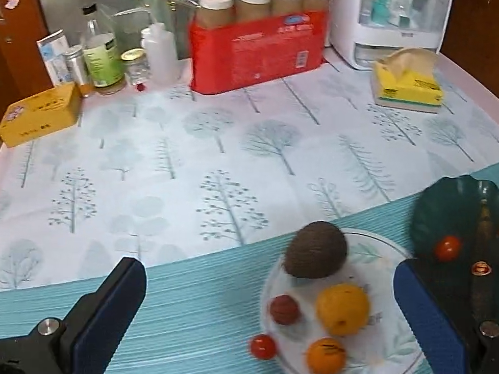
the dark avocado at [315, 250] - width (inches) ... 2.4
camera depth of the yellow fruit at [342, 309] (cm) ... 26.5
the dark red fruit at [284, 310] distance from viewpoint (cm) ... 28.6
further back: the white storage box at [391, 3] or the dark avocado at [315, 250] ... white storage box
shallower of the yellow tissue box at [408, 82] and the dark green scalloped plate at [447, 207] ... dark green scalloped plate
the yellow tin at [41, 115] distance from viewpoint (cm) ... 48.0
